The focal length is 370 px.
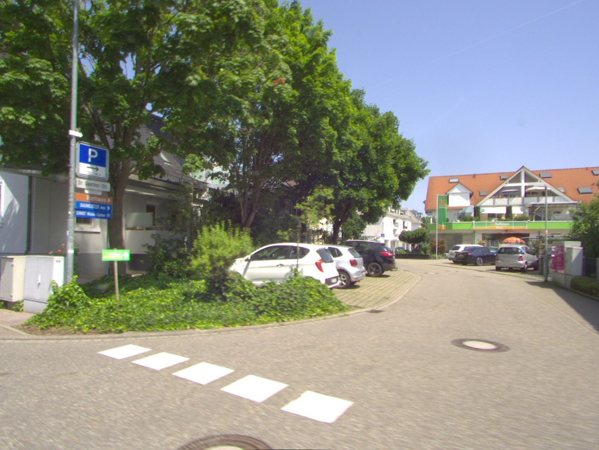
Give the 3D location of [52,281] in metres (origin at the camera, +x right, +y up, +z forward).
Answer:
(-4.71, -1.04, 6.84)

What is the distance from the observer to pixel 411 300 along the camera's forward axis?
10451 mm

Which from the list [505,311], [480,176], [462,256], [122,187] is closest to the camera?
[505,311]

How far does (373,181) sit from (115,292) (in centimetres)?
1428

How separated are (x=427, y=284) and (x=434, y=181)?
47.1 m

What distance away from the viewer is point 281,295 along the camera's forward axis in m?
7.28

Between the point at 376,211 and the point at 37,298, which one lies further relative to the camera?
the point at 376,211

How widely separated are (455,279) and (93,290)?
14.7 m

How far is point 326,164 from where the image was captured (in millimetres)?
15451

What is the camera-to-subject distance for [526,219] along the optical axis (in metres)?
41.5

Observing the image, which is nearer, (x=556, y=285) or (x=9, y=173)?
(x=9, y=173)

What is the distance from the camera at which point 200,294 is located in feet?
26.9

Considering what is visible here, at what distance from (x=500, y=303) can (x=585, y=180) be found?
51.2 metres

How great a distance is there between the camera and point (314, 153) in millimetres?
14451

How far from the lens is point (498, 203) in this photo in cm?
4887

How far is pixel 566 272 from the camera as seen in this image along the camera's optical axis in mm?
14376

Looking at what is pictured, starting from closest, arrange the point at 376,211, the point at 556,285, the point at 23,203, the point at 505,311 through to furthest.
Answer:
the point at 505,311, the point at 23,203, the point at 556,285, the point at 376,211

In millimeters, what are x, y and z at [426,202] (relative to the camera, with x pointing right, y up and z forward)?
(18097, 3041, 53283)

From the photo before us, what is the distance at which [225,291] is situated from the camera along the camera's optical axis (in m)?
7.81

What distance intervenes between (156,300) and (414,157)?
2093 cm

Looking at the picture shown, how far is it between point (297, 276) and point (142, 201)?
37.3 ft

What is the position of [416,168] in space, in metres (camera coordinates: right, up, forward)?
(7.32, 3.41, 23.34)
